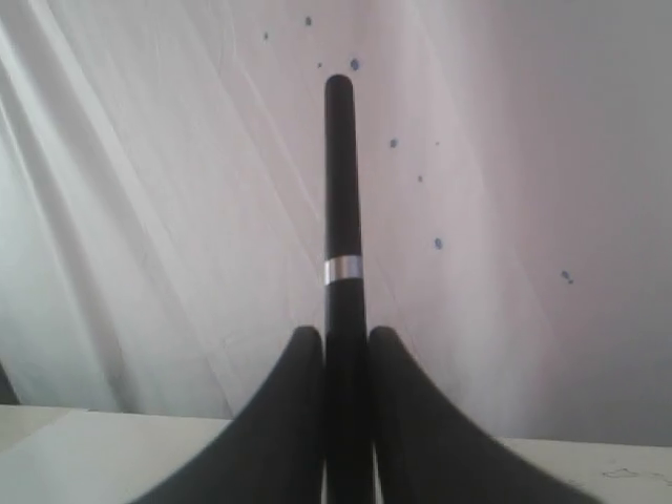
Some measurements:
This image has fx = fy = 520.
> Camera-to-surface at 665,232 range?
A. 365mm B. 173mm
A
> Camera-to-blue-flecked white backdrop cloth at 159,210 range?
A. 797mm B. 2352mm C. 1369mm
A
> Camera-to-brush at 340,177 range?
A. 67mm B. 139mm
B
> Camera-to-surface at 434,272 range?
A. 508mm B. 1228mm C. 1909mm D. 790mm
A
> Camera-to-surface at 544,476 range?
A. 35mm B. 19mm C. 63mm
C
